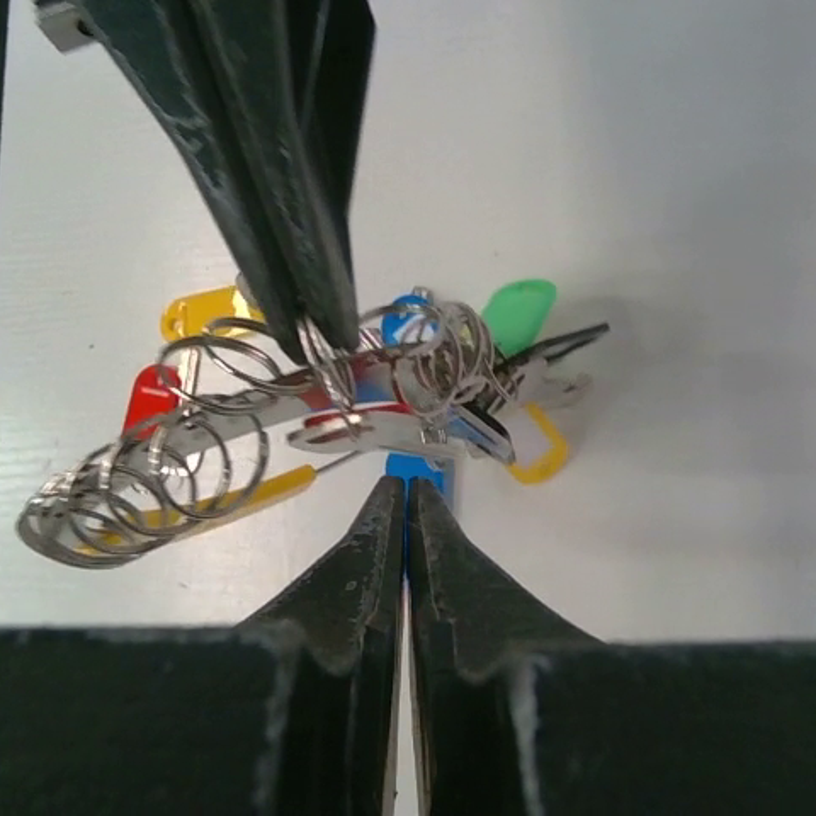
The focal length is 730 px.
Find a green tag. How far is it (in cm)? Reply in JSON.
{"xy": [519, 306], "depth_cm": 28.0}
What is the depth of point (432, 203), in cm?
29.5
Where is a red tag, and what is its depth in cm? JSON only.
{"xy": [148, 395], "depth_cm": 30.6}
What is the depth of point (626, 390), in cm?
27.0
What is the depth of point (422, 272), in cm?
29.2
